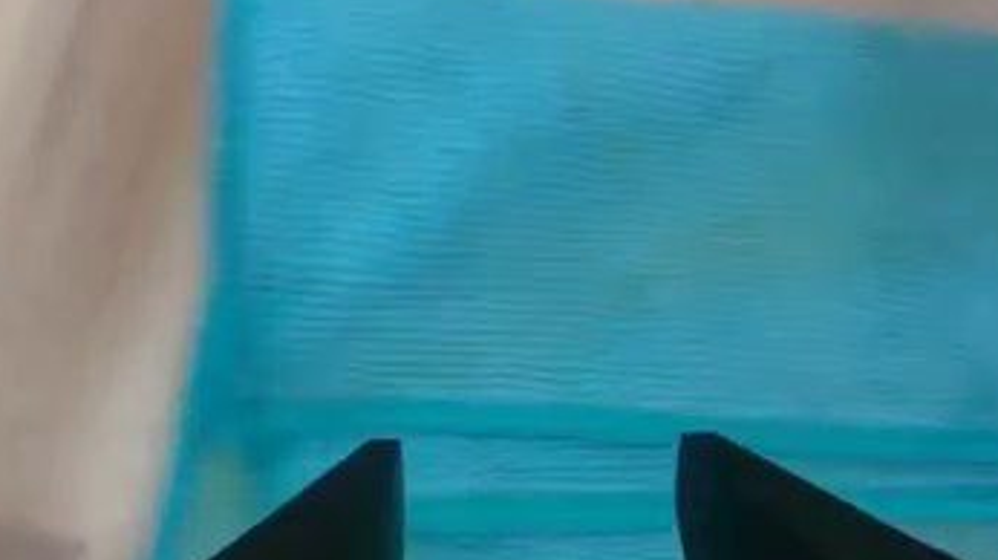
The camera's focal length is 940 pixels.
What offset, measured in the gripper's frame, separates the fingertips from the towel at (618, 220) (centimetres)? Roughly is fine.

2 cm right, 1 cm up, 8 cm forward.

